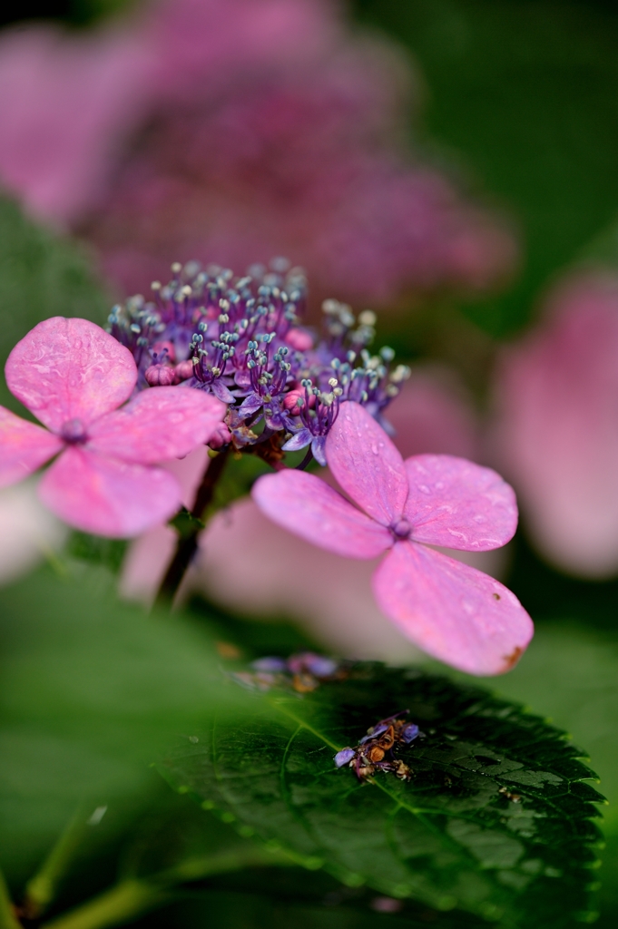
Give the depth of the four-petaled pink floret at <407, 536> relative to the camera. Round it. 0.18 m
